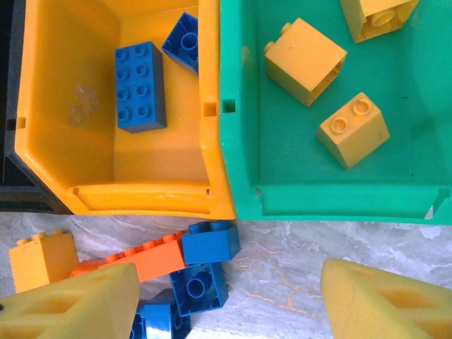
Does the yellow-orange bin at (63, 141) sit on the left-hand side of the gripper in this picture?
yes
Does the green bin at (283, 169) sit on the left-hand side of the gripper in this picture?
no
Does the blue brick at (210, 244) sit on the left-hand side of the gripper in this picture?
yes
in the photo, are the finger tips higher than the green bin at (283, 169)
No.
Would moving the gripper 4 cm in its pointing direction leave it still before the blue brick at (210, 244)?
yes
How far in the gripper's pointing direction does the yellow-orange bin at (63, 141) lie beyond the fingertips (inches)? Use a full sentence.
Along where the gripper points, the separation between its tips and the yellow-orange bin at (63, 141) is 4.0 in.
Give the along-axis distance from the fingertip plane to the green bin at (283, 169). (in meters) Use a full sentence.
The approach-axis offset between the TCP and the green bin at (283, 169) is 0.107 m.
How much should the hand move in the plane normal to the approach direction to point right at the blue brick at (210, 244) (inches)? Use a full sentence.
Aligning the claw with the blue brick at (210, 244) in the gripper's frame takes 0.4 in left and 1.8 in down.
